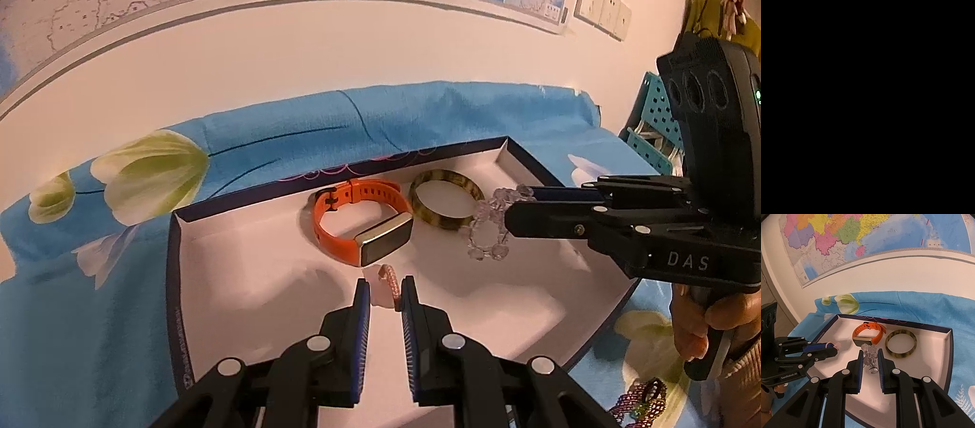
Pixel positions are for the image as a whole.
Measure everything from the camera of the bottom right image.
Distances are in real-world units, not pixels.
**Question:** what is distance between point column 954, row 350 and point column 925, row 255
**Answer:** Approximately 7.9 inches.

**Question:** what is distance between point column 954, row 308 and point column 801, row 368
**Answer:** Approximately 12.3 inches.

**Question:** what is distance between point column 810, row 354 and point column 884, row 351
**Answer:** Approximately 5.1 inches.

**Question:** Now determine: point column 810, row 354 or point column 884, row 351, which is farther from the camera?
**Answer:** Point column 884, row 351.

